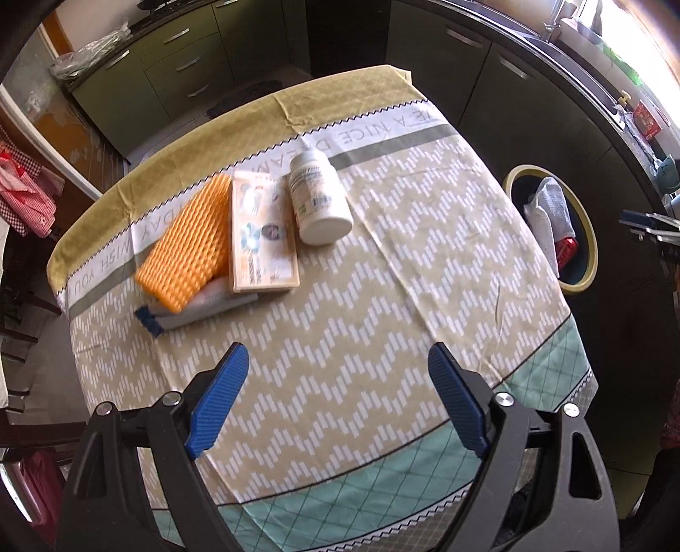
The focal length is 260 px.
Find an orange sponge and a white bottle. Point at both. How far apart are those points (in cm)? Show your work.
Orange sponge: at (187, 242), depth ≈ 18.9 cm
White bottle: at (317, 200), depth ≈ 20.1 cm
Gap in the image plane ≈ 11.2 cm
Depth gap = 20.1 - 18.9 = 1.2 cm
Distance = √(gap in the image plane² + depth gap²) = √(11.2² + 1.2²) = 11.3 cm
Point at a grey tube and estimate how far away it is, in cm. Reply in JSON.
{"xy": [200, 312], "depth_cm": 20.6}
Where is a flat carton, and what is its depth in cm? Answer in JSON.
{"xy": [262, 232], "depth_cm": 21.1}
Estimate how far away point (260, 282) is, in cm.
20.0
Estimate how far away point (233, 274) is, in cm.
19.2
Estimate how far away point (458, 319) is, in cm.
21.9
